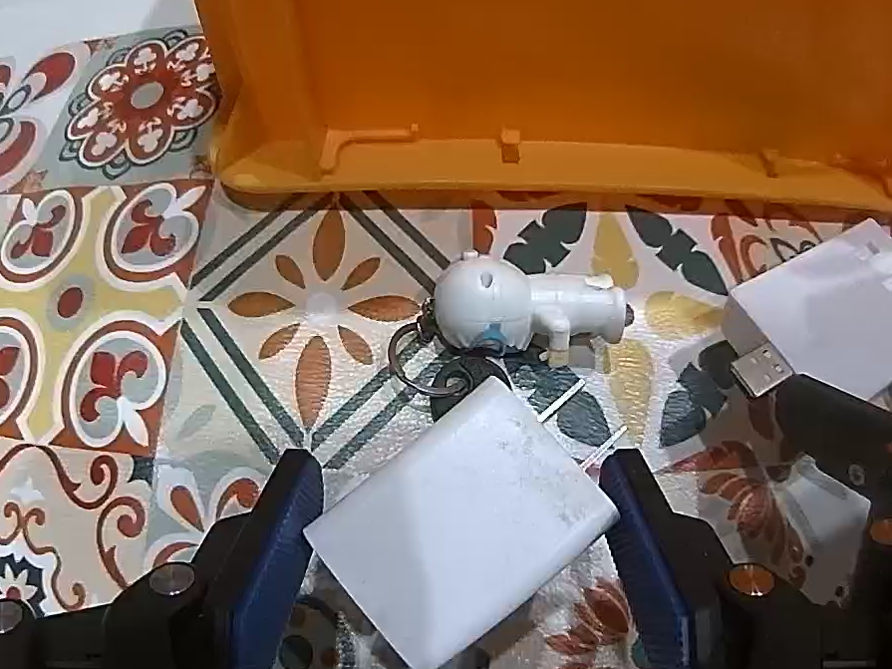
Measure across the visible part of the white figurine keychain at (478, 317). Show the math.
True span ≈ 6.6 cm
Edge pixels: (390, 343), (611, 280)
Span in the image = √((611 − 390)² + (343 − 280)²) = 230 px
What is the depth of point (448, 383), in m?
0.171
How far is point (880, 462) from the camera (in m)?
0.097
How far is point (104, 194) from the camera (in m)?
0.201
